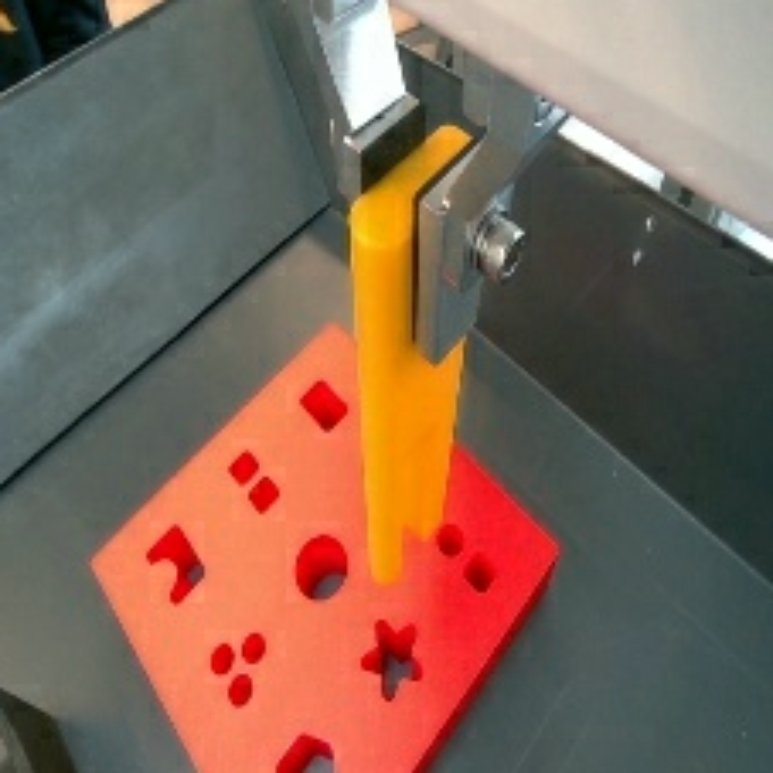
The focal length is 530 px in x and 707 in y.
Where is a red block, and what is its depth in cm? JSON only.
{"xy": [246, 590], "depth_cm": 34.9}
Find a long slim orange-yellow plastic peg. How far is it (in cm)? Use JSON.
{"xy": [410, 403], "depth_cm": 16.7}
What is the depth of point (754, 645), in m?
0.360
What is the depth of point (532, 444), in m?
0.441
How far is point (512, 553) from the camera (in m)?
0.350
